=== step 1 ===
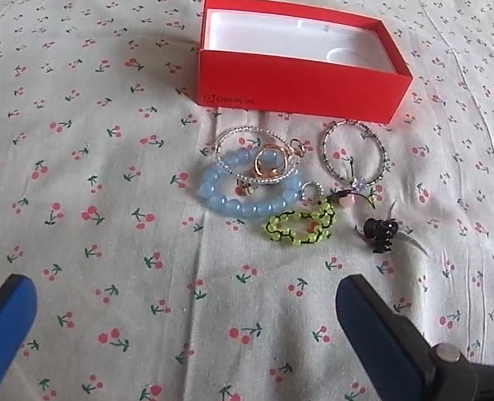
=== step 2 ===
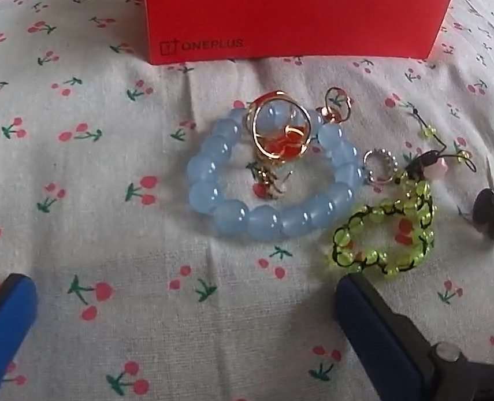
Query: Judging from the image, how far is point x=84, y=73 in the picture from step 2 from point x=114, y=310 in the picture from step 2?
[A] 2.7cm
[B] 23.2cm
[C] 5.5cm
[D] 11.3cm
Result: D
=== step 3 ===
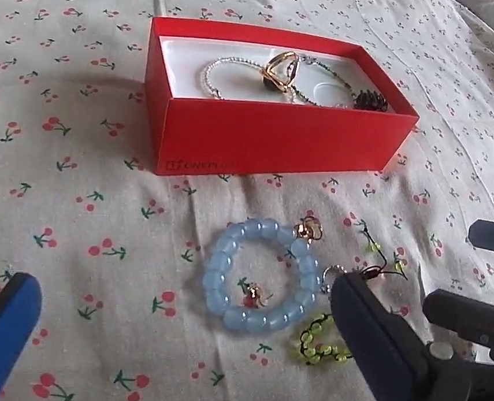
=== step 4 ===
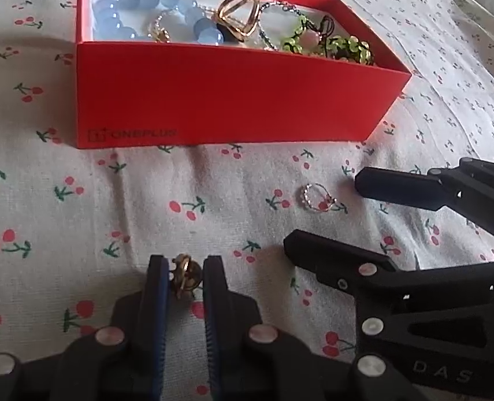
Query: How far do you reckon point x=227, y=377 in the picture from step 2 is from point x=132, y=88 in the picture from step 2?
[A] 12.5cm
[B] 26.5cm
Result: A
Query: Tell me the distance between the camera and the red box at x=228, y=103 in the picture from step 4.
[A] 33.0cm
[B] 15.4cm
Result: B
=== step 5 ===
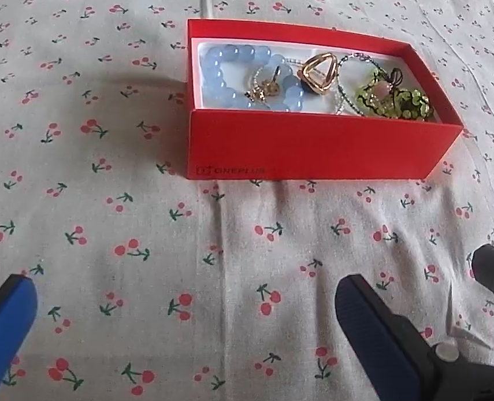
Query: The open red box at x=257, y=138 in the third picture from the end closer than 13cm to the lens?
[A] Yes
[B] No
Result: B
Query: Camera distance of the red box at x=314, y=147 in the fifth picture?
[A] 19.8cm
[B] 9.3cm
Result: A
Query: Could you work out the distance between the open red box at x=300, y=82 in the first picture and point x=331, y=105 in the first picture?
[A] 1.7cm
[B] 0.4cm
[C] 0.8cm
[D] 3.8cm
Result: D
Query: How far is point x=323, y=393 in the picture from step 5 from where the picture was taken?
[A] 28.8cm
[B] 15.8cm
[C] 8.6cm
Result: B
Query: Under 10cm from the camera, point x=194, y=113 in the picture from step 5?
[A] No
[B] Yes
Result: A
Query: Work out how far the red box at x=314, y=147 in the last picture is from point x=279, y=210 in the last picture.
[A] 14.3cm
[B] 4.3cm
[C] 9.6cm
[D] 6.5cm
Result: B
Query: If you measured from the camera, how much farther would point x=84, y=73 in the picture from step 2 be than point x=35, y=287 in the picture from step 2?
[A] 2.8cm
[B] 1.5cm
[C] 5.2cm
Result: C
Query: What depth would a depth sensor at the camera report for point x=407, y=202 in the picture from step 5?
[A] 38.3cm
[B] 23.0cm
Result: B
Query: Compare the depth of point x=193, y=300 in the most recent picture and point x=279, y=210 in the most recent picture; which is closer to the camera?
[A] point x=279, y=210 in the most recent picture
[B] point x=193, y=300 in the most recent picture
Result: B
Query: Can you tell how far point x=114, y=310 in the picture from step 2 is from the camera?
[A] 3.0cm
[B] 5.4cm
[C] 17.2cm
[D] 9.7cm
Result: D
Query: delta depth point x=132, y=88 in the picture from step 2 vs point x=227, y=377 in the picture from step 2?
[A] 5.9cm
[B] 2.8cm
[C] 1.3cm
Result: A
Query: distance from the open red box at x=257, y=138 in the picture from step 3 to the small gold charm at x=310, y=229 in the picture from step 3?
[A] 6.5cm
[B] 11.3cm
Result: A
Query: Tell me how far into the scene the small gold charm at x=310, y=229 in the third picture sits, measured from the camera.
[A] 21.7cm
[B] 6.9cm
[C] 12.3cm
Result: A
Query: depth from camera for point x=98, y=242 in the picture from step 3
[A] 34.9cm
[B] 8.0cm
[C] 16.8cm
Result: C
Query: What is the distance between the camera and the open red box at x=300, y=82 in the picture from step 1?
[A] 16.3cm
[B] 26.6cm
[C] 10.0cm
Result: B
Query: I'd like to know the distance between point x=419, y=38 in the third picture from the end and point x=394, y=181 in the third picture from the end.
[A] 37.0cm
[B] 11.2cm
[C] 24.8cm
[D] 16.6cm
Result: A
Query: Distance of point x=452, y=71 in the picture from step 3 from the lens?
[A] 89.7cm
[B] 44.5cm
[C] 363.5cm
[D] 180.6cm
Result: B
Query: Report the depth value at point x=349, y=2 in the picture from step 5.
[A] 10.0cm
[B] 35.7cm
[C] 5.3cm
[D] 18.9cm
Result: B
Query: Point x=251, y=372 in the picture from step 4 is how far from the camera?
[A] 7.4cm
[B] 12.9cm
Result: A
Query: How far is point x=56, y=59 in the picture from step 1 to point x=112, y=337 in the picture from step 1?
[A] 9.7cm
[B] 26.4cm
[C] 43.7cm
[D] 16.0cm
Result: B
